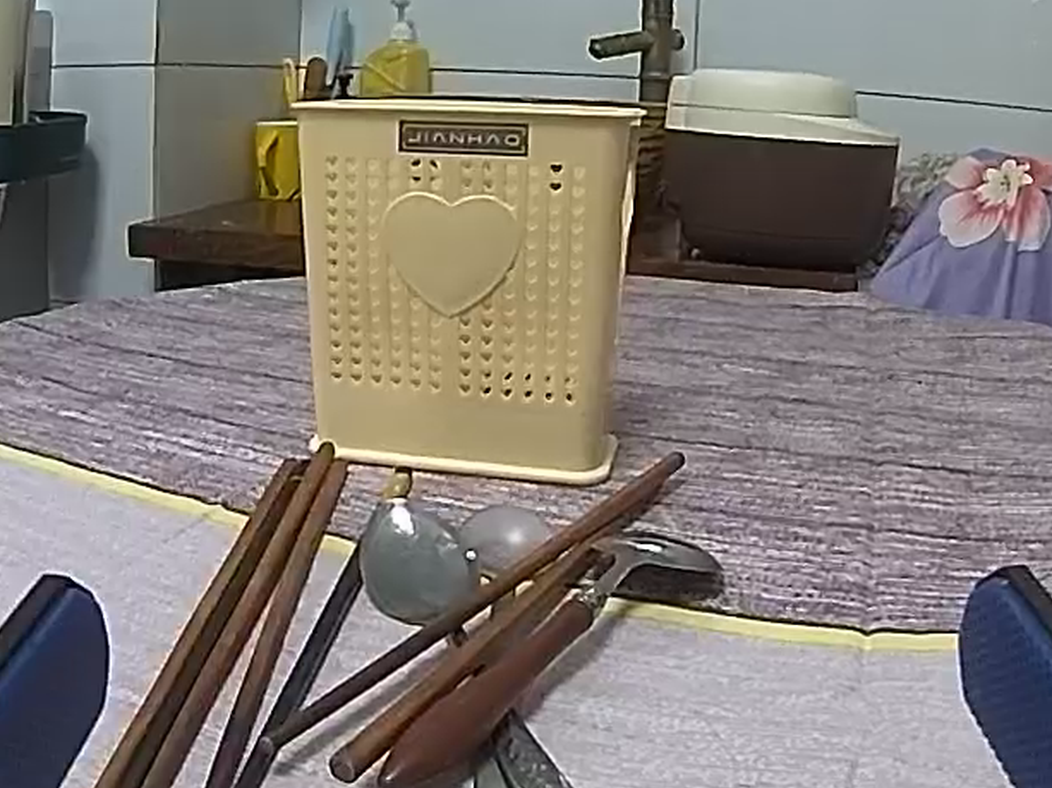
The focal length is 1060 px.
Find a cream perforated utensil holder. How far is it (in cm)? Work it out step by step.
Position in the image: (459, 227)
Edge pixels: (307, 276), (617, 297)
Size in pixels = √((617 − 307)² + (297 − 276)²) = 311 px
Real size ≈ 13.0 cm
Depth = focal length × real size ÷ size in pixels = 1060 × 13.0 ÷ 311 = 44.3 cm
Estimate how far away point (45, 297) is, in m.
1.24
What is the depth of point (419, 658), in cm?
29.4
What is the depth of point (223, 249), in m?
1.11
